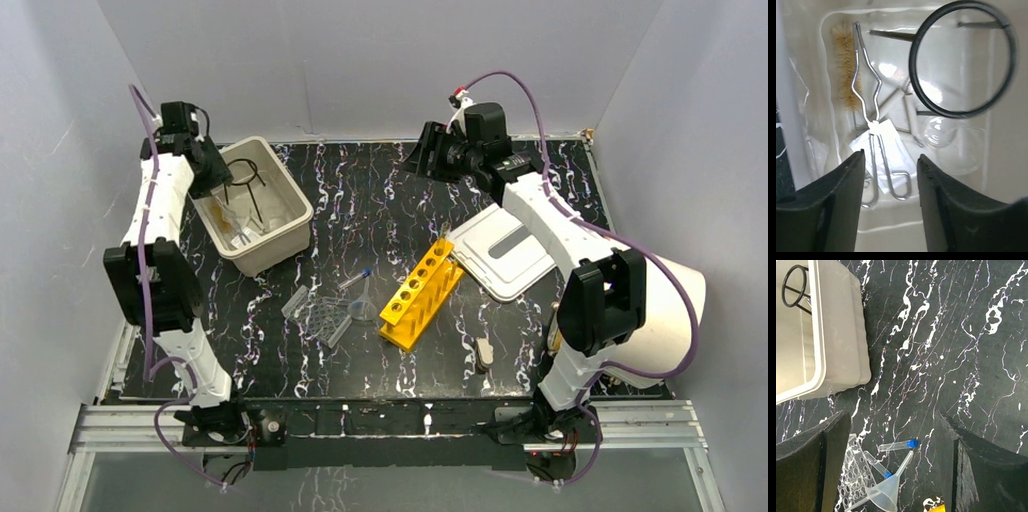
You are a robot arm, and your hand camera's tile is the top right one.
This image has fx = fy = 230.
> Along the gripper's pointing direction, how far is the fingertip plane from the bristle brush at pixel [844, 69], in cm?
14.0 cm
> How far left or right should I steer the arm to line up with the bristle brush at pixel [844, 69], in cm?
5.5 cm to the left
